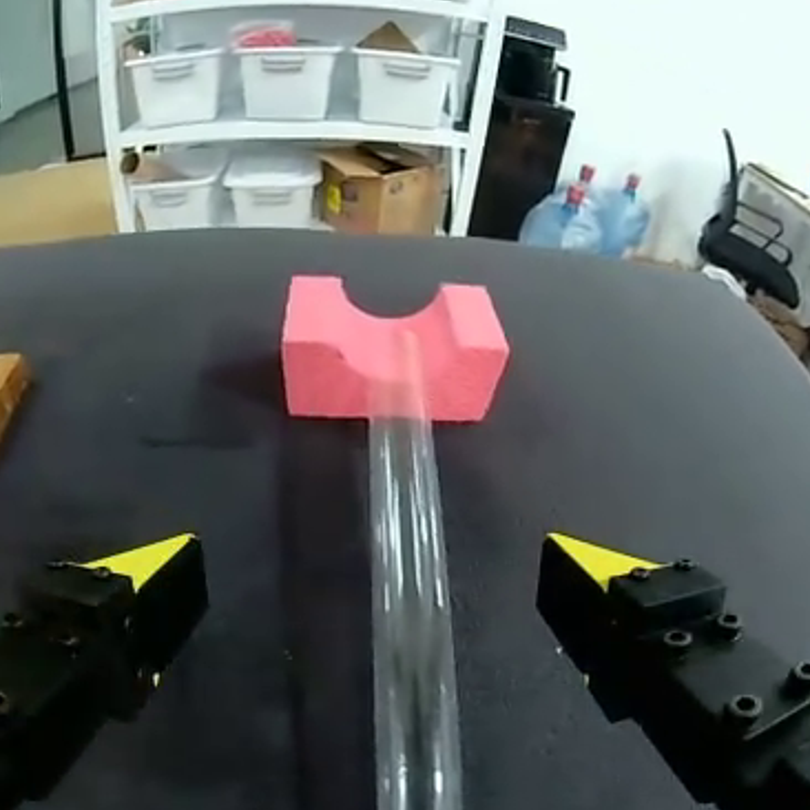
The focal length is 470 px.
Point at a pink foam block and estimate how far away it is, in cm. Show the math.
Location: (339, 350)
Opposite edges: (283, 345), (506, 354)
Apparent size = √((506 - 283)² + (354 - 345)²) = 223 px
Actual size ≈ 7.9 cm
Depth = focal length × actual size / apparent size = 470 × 7.9 / 223 = 16.7 cm
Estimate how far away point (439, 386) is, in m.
0.173
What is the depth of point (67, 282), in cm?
23.5
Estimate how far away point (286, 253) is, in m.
0.274
